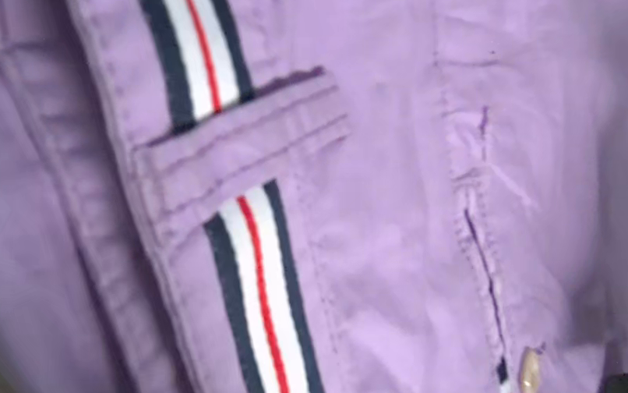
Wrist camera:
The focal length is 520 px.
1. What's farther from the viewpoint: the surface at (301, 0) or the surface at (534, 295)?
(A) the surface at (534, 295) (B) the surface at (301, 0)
(A)
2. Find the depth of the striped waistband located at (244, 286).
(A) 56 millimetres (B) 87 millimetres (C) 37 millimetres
(B)
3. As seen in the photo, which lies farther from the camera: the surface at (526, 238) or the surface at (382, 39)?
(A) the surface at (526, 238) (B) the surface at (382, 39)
(A)
